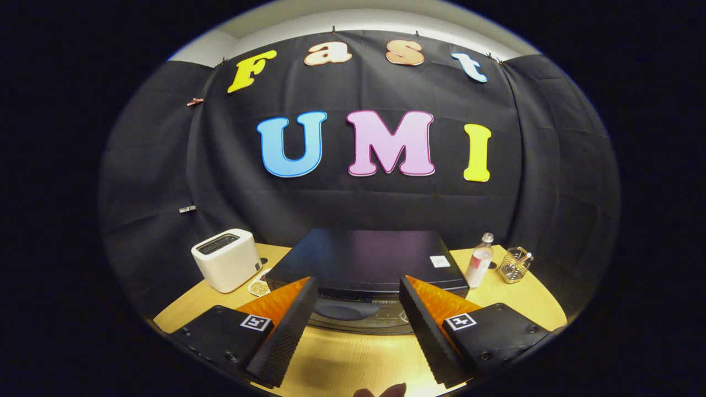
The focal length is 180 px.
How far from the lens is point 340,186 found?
72.5cm

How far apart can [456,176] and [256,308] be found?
81.9cm

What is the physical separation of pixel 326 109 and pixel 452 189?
661 mm

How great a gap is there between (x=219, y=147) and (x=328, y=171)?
612 millimetres

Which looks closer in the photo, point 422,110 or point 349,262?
point 349,262

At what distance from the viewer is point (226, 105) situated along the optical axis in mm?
609

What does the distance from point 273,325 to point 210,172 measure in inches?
39.88

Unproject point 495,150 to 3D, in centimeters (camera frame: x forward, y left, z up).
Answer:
(65.0, -66.6, 30.6)

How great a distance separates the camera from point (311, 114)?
64.3 centimetres

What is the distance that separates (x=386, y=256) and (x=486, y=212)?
73.5 cm

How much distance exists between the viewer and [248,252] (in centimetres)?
46.9

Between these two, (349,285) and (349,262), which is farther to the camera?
(349,262)

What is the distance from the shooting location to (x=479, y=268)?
1.214ft

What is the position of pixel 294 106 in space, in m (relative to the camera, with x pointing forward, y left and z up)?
(0.634, 0.271, 0.490)

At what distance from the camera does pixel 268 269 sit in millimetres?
538

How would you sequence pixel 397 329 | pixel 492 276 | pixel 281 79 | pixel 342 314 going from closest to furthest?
pixel 342 314 → pixel 397 329 → pixel 492 276 → pixel 281 79

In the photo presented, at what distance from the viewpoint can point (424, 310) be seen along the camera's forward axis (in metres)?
0.082

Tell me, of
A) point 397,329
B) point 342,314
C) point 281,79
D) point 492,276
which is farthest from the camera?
point 281,79

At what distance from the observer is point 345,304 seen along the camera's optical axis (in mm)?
218

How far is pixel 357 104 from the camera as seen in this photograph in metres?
0.630

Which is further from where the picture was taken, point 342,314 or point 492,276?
point 492,276

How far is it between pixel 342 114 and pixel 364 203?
42.9 centimetres

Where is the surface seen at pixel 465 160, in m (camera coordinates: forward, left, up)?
(0.675, -0.478, 0.232)
